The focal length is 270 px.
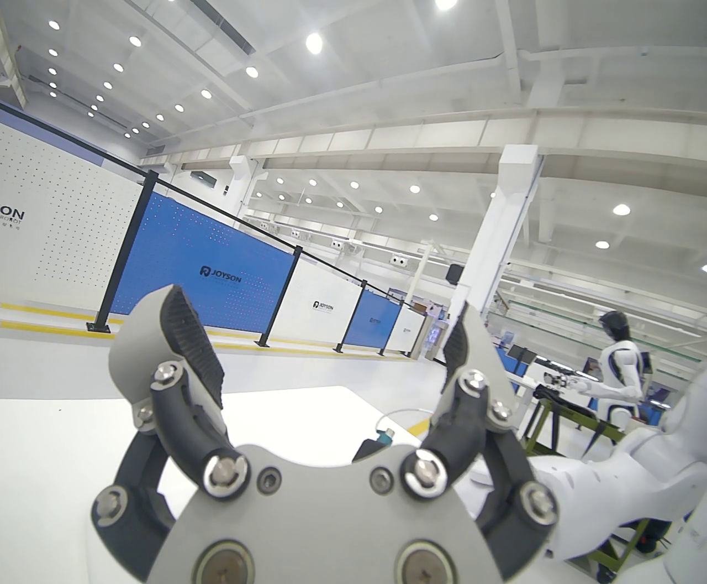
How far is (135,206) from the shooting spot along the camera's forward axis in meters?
1.821

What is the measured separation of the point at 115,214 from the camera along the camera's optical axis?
1.765 m

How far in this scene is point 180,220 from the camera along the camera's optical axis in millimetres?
2049

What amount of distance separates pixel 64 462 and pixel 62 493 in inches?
2.09

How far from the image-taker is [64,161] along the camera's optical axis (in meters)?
1.504

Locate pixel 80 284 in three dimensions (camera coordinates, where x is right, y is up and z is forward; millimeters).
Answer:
(-1804, 76, 1779)

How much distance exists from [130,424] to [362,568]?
0.535 metres

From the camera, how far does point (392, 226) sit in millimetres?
8506

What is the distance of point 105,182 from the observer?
1.676 m

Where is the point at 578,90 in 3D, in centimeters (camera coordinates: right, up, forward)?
(393.1, 328.4, 383.0)

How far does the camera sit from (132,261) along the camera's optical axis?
74.97 inches

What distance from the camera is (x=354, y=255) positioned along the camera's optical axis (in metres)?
8.733

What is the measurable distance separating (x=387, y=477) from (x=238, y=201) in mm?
8999

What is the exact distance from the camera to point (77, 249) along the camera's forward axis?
170.1cm

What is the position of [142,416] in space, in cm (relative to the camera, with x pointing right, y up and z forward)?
(-7.9, -5.0, 10.4)
